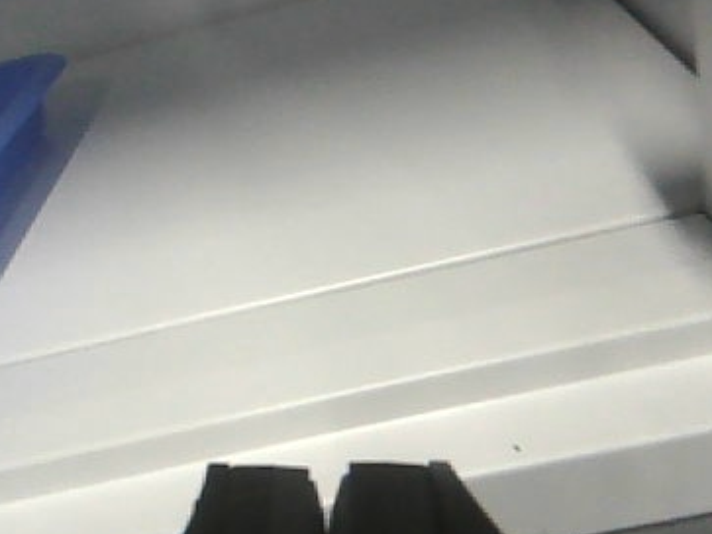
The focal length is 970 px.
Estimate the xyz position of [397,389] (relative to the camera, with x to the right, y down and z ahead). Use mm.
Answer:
(10, 29, 228)

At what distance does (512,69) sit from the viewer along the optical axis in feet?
1.293

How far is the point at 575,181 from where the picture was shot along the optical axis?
296 millimetres

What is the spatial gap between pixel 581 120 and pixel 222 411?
6.65 inches

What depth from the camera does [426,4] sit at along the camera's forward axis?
0.503 meters

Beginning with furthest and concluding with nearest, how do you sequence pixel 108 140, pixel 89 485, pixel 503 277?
pixel 108 140, pixel 503 277, pixel 89 485

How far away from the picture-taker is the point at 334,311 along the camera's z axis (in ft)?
0.879

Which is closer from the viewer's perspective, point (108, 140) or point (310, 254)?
point (310, 254)

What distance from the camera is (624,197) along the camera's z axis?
279mm

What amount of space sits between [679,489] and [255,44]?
0.377 m

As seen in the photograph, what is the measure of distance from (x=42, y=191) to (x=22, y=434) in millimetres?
177

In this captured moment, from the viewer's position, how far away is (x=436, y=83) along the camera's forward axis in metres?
0.401

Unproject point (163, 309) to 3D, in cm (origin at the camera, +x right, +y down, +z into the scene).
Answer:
(-5.9, 1.3, 29.4)

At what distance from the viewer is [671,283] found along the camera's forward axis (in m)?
0.237

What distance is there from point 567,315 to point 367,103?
7.53 inches

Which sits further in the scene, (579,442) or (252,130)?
(252,130)

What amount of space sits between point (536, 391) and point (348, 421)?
0.045m

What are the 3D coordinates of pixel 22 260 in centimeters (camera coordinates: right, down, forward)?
(-12.1, -0.2, 34.9)

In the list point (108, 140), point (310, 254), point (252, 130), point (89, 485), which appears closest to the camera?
point (89, 485)

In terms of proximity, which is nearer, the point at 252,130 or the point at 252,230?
the point at 252,230

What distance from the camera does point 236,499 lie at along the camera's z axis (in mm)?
106

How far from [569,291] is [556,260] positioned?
0.017 m

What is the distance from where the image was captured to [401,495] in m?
0.105
